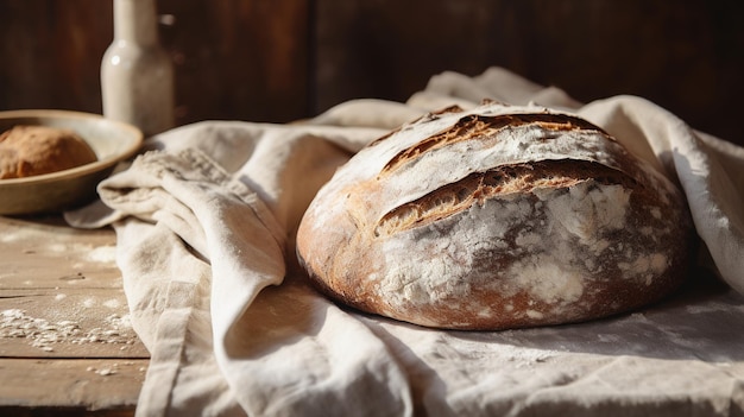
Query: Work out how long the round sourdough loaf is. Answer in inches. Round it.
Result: 9
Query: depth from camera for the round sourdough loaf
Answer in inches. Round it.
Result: 29
